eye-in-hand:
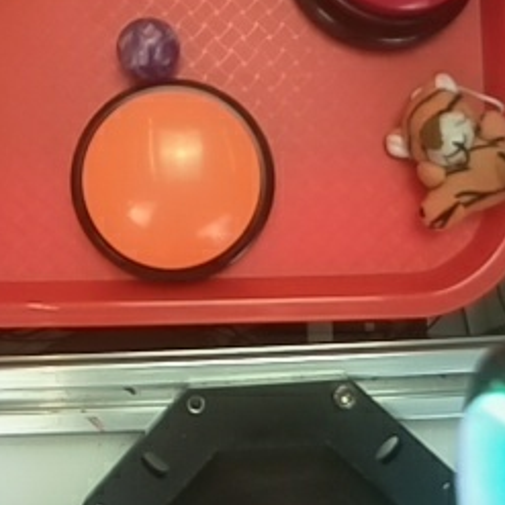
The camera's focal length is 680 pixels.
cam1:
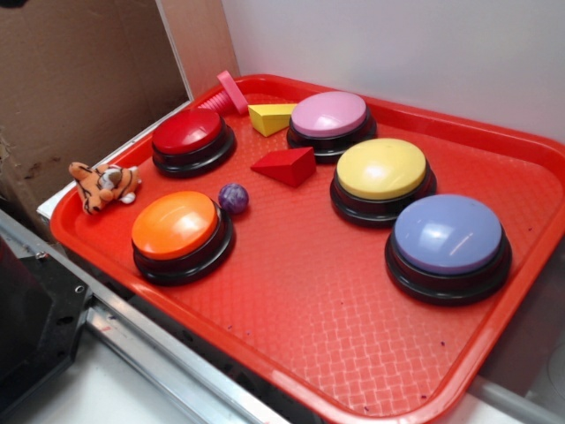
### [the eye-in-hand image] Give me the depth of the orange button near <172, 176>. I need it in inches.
10.3 inches

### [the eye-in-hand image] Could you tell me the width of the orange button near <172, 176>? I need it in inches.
3.2 inches

